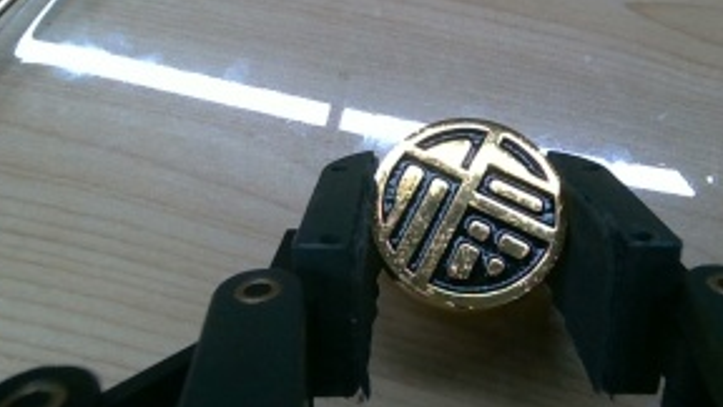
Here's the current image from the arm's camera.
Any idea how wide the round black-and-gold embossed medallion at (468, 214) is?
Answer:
2.9 cm
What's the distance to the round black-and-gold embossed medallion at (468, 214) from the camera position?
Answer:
8.6 cm
